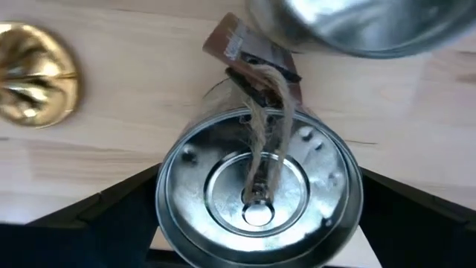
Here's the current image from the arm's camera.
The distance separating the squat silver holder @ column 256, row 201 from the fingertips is 2 cm.
